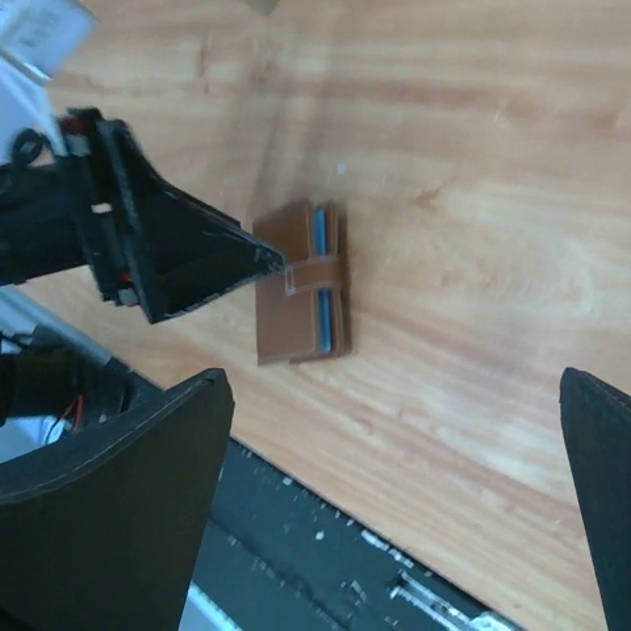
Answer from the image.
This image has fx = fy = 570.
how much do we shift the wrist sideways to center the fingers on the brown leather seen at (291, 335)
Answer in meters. Maybe 0.063 metres to the left.
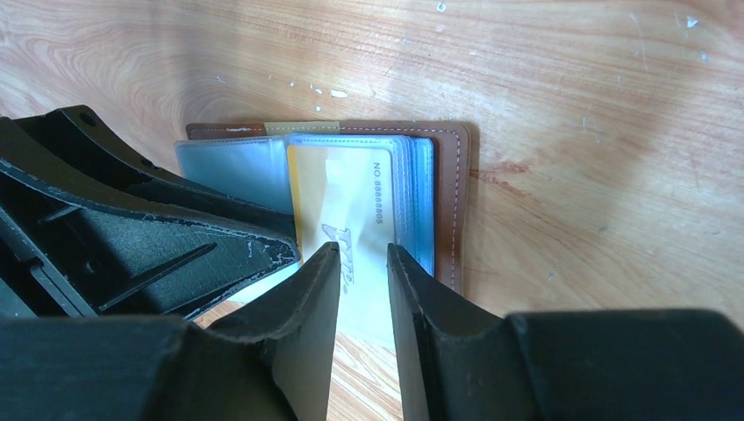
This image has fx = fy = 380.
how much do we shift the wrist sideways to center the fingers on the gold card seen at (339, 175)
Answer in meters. Maybe 0.006 metres to the left.
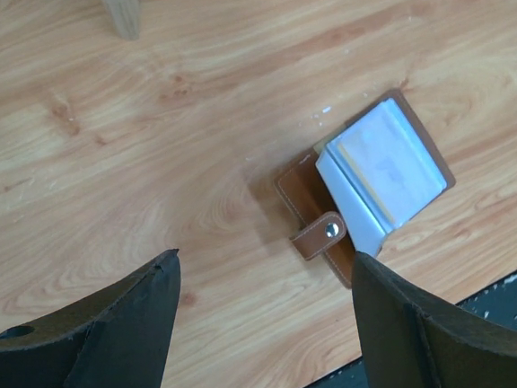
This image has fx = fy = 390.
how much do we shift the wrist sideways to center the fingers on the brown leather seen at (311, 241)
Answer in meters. Maybe 0.030 metres to the right.
